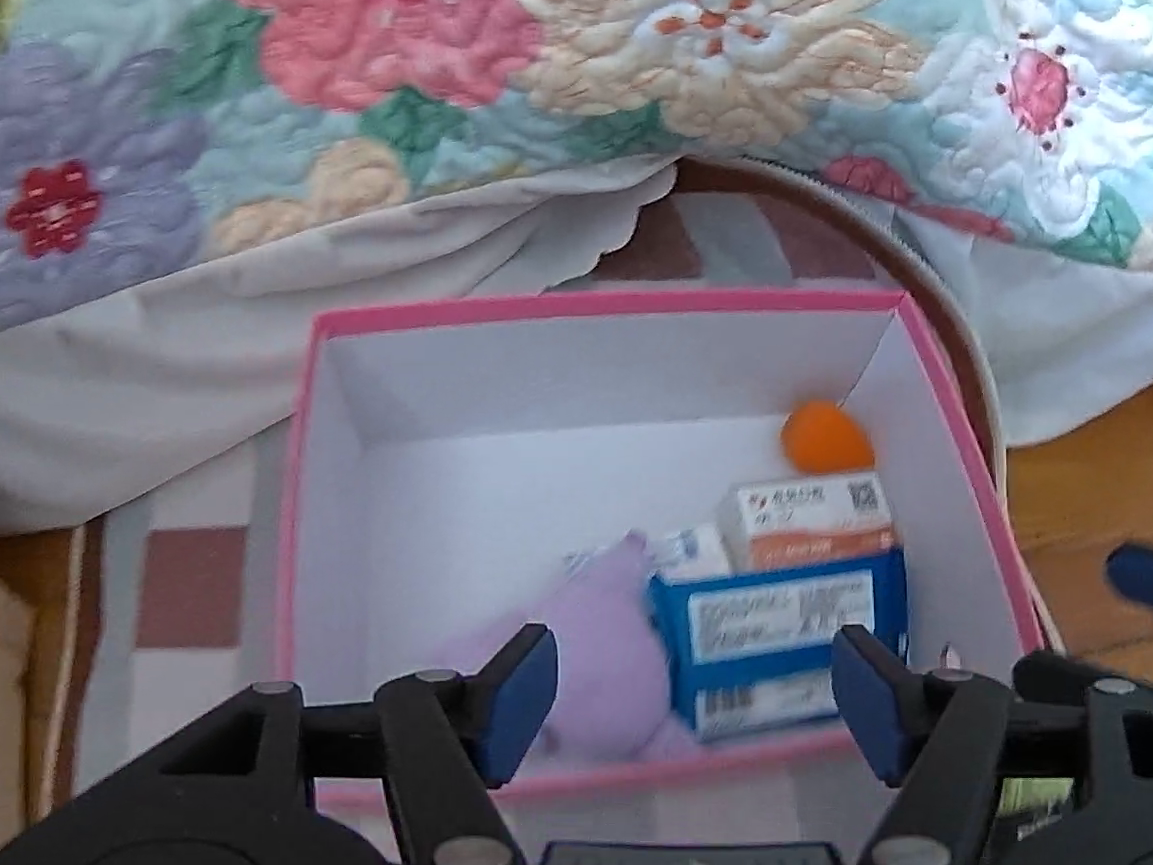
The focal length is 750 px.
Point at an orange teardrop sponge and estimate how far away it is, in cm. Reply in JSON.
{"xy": [821, 438], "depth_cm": 39.8}
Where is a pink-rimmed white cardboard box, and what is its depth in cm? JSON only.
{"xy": [466, 442], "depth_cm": 39.7}
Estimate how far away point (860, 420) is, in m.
0.421
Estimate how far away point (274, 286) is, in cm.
32.6
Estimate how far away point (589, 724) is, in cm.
29.9
